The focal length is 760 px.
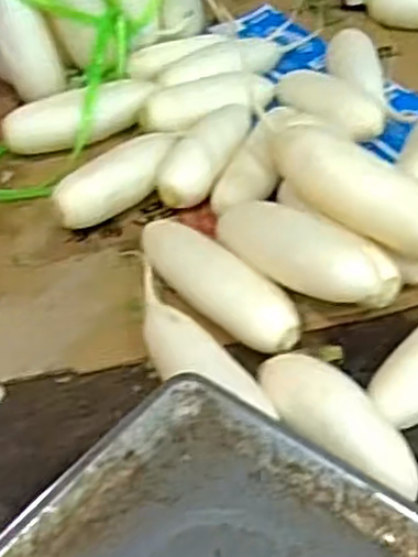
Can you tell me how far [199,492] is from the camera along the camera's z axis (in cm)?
47.9

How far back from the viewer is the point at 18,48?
889 mm

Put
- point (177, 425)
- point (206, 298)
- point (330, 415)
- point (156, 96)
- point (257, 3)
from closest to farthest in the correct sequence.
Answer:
point (177, 425) → point (330, 415) → point (206, 298) → point (156, 96) → point (257, 3)

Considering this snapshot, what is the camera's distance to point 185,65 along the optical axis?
3.090 ft

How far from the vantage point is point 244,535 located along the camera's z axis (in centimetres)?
45.8

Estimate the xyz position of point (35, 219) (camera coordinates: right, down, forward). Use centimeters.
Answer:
(-17.9, -6.1, 79.0)

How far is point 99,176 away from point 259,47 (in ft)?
1.134

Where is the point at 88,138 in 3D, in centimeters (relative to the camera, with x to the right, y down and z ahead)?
(-13.5, -15.7, 85.7)

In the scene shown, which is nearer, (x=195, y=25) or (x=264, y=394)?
(x=264, y=394)

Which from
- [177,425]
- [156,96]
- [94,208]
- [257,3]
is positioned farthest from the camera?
[257,3]

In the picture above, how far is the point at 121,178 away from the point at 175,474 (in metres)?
0.371

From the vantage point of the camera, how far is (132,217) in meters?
0.801

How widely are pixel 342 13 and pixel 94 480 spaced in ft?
2.831

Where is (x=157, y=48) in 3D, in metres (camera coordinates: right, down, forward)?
(-0.064, -0.286, 0.954)

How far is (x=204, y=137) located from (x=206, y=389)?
0.348 m

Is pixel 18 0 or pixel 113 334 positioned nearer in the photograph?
pixel 113 334

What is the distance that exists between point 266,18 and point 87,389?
0.671 m

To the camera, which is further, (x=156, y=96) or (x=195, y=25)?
(x=195, y=25)

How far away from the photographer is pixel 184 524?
46.5 cm

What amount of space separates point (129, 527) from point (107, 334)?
0.819ft

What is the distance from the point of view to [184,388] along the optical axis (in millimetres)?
525

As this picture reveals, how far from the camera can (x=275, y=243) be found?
64.6 centimetres

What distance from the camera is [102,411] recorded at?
0.628 metres
